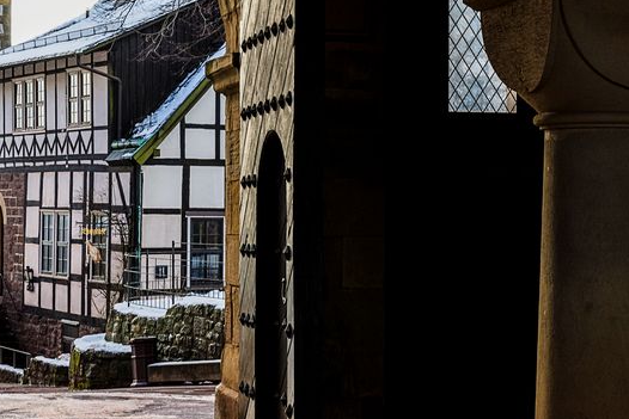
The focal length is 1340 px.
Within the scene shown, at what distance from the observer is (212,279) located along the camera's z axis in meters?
22.7

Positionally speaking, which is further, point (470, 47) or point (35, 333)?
point (35, 333)

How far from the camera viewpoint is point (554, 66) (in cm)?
489

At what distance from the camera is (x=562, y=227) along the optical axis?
16.4ft

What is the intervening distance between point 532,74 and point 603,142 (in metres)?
0.35

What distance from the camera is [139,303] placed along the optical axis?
1941 centimetres

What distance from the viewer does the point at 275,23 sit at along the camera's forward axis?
687cm

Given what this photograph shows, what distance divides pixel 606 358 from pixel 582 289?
0.26 m

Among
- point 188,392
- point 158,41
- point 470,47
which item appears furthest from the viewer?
point 158,41

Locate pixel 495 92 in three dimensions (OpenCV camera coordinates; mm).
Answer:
(1011, -657, 7570)

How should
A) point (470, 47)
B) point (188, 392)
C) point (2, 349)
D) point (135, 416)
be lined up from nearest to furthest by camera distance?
point (470, 47) < point (135, 416) < point (188, 392) < point (2, 349)

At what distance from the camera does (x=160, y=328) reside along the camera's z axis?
16995 mm

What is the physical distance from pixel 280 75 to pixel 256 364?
1.61 m

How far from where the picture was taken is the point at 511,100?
755 cm

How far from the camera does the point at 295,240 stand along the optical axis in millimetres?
6410

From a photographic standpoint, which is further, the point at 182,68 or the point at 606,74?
the point at 182,68

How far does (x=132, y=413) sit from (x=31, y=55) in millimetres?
15744

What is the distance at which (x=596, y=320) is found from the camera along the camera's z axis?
4.93 metres

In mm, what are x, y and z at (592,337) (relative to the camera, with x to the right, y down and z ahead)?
(997, 459, 4926)

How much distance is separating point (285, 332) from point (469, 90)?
5.91 ft

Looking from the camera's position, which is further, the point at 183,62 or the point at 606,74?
the point at 183,62

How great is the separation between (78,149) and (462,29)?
1745 centimetres

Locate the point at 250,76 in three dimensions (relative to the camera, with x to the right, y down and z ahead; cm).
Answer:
(-35, -74, 742)
